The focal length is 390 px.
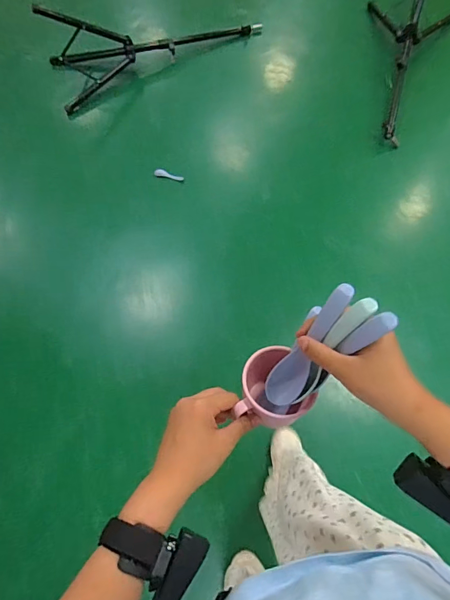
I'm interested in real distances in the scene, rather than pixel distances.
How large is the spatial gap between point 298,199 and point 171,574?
1.602 m

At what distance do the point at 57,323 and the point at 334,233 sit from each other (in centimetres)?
122.8

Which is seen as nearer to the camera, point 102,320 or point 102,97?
point 102,320

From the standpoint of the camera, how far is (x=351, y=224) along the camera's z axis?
1673 mm

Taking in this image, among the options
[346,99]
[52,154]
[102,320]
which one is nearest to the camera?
[102,320]

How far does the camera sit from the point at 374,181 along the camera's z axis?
68.96 inches

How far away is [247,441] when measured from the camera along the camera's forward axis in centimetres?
131.6

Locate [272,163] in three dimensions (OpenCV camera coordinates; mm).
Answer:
(236, -670, 1937)

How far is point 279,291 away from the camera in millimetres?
1591

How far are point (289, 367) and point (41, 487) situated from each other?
1.280 meters

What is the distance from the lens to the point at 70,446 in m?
1.381

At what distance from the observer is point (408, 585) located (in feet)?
1.206

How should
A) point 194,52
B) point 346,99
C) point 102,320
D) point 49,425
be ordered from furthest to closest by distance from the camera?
point 194,52 → point 346,99 → point 102,320 → point 49,425

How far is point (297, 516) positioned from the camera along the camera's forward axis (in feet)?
2.173

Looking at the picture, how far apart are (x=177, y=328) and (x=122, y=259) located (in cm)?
42.6

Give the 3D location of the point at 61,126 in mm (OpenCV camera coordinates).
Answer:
(-897, -950, 2161)

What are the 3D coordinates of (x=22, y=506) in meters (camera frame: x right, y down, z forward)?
(-0.673, 0.687, 1.311)

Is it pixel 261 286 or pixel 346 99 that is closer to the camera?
pixel 261 286

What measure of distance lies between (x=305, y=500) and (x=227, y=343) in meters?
0.902

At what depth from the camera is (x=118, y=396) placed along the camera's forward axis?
4.724 feet

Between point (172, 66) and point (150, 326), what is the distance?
1.733m

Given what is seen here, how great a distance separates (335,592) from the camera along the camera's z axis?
36.3 centimetres

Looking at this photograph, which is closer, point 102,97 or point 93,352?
point 93,352
